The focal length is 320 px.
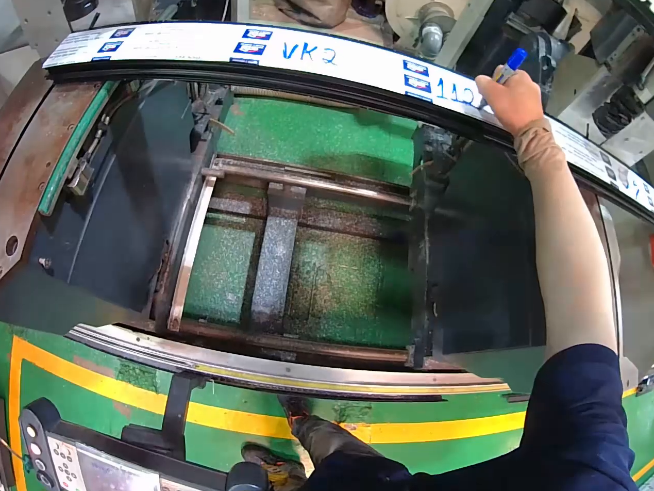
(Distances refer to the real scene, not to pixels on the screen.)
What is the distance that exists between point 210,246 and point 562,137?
1526 millimetres

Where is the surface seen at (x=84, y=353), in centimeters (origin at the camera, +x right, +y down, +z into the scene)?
(-125.8, 55.6, 121.7)

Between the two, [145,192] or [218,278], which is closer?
[145,192]

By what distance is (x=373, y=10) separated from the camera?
79.52 inches

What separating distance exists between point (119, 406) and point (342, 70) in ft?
5.76

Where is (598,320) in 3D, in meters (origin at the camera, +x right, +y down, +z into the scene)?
(0.279, 0.078, 0.231)

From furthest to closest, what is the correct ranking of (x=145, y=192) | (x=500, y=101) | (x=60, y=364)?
(x=60, y=364), (x=145, y=192), (x=500, y=101)

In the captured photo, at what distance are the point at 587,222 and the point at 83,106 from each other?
72.3cm

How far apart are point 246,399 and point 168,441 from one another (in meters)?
0.75

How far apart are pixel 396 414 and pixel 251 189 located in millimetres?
1358

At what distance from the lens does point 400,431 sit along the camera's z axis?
1.35m

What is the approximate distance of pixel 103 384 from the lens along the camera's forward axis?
117.6 centimetres

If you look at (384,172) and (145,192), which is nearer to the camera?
(145,192)

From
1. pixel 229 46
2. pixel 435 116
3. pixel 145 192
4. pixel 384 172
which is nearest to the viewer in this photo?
pixel 229 46

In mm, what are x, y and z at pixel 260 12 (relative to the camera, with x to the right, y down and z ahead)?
(-503, -1724, 1858)

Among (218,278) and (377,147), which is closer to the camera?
(218,278)

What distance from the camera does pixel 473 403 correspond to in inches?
51.02

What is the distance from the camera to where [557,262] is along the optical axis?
0.928 feet

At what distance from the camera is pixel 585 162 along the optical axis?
1.499ft

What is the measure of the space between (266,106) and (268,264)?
1.27m

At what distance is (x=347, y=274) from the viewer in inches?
62.77

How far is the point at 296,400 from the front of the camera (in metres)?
1.35

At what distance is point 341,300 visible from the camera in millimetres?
1549
